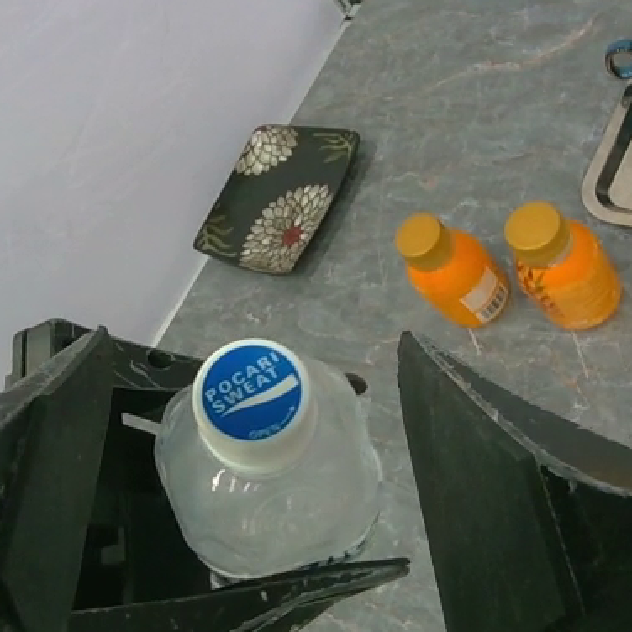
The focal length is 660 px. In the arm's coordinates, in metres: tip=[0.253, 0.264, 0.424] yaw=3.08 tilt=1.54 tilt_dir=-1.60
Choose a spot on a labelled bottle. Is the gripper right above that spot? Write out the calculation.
Labelled bottle: pixel (264, 456)
Spot straight below the gripper: (302, 376)
Offset right in the picture ≈ -0.016 m
Offset up in the picture ≈ -0.013 m
Picture right, in the arm's axes = (cos(yaw), sin(yaw)) = (cos(3.08), sin(3.08)) = (-0.998, 0.062)
Picture up, in the arm's axes = (-sin(yaw), cos(yaw)) = (-0.062, -0.998)
Move = offset right × picture right + offset up × picture up = -0.016 × (-0.998, 0.062) + (-0.013) × (-0.062, -0.998) = (0.017, 0.012) m
New position = tip + move = (0.253, 0.264) + (0.017, 0.012) = (0.270, 0.276) m
Distance to move = √(0.017² + 0.012²) = 0.021 m
Lined up (within 0.02 m)? 0.021 ≥ 0.02, so no
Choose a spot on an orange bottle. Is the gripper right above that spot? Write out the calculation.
Orange bottle: pixel (456, 274)
Spot straight below the gripper: (302, 376)
Offset right in the picture ≈ -0.051 m (as if seen from straight overhead; perspective puts the point's pixel right of the landing spot)
Offset up in the picture ≈ 0.228 m
Picture right, in the arm's axes = (cos(yaw), sin(yaw)) = (cos(3.08), sin(3.08)) = (-0.998, 0.062)
Picture up, in the arm's axes = (-sin(yaw), cos(yaw)) = (-0.062, -0.998)
Move = offset right × picture right + offset up × picture up = -0.051 × (-0.998, 0.062) + 0.228 × (-0.062, -0.998) = (0.037, -0.231) m
New position = tip + move = (0.253, 0.264) + (0.037, -0.231) = (0.290, 0.033) m
Distance to move = √(0.037² + (-0.231)²) = 0.234 m
Lined up (within 0.02 m)? 0.234 ≥ 0.02, so no
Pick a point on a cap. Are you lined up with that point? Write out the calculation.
Cap: pixel (538, 232)
Spot straight below the gripper: (302, 376)
Offset right in the picture ≈ 0.022 m
Offset up in the picture ≈ 0.209 m
Picture right, in the arm's axes = (cos(yaw), sin(yaw)) = (cos(3.08), sin(3.08)) = (-0.998, 0.062)
Picture up, in the arm's axes = (-sin(yaw), cos(yaw)) = (-0.062, -0.998)
Move = offset right × picture right + offset up × picture up = 0.022 × (-0.998, 0.062) + 0.209 × (-0.062, -0.998) = (-0.035, -0.207) m
New position = tip + move = (0.253, 0.264) + (-0.035, -0.207) = (0.218, 0.057) m
Distance to move = √((-0.035)² + (-0.207)²) = 0.210 m
Lined up (within 0.02 m)? 0.210 ≥ 0.02, so no
